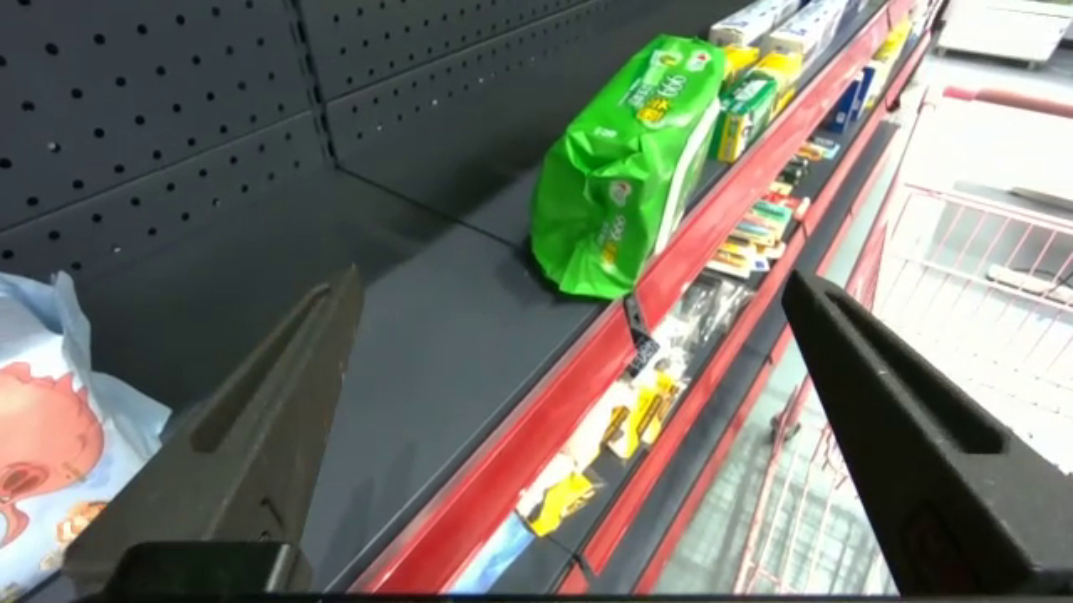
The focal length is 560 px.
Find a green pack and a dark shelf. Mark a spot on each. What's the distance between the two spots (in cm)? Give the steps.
Green pack: at (629, 159), depth ≈ 29.8 cm
Dark shelf: at (435, 319), depth ≈ 36.0 cm
Difference across the image ≈ 14.3 cm
Depth difference = 36.0 - 29.8 = 6.2 cm
Total distance = √(difference across the image² + depth difference²) = √(14.3² + 6.2²) = 15.6 cm
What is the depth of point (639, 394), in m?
0.774
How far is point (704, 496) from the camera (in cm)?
126.2
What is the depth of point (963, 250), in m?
1.857
